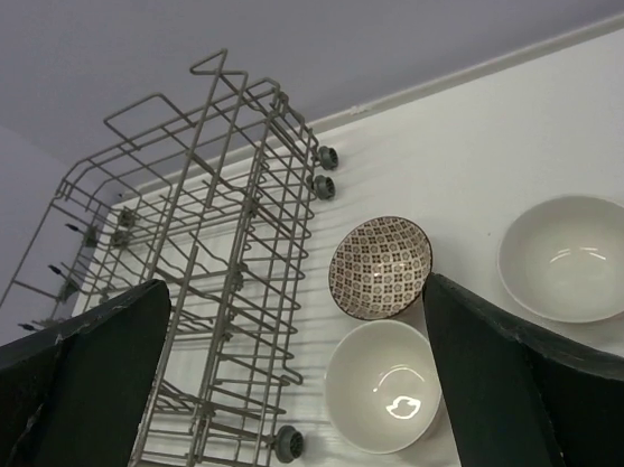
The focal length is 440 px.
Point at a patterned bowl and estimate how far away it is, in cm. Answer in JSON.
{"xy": [380, 268], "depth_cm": 50.9}
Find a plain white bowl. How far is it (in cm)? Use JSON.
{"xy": [579, 259], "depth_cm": 39.4}
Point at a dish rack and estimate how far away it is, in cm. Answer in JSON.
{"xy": [158, 206], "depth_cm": 82.0}
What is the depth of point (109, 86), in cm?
68.5
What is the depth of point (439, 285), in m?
0.133
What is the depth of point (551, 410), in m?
0.070
